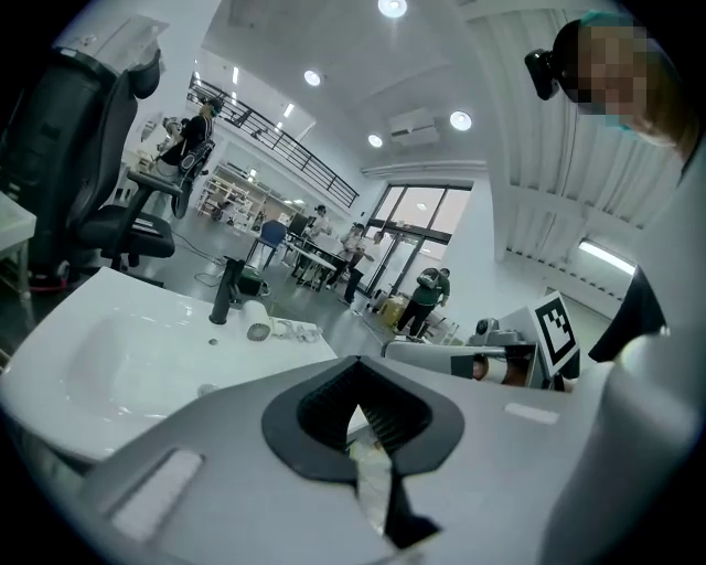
**Question:** Compute the depth of point [428, 236] in camera coordinates.
A) 7.0 m
B) 4.3 m
**Answer:** B

**Question:** What's the camera's distance to point [344, 366]? No need to be exact.
**Answer:** 0.1 m

**Question:** From where the camera sits, does point [247, 247] lie nearer than point [322, 132]?
A) Yes
B) No
**Answer:** A

**Question:** the depth at point [265, 134]?
A) 3.6 m
B) 7.8 m
C) 1.6 m
D) 0.8 m
**Answer:** A

**Question:** Check which of point [437, 226] and point [210, 221] is farther from the camera.
A) point [210, 221]
B) point [437, 226]
**Answer:** B

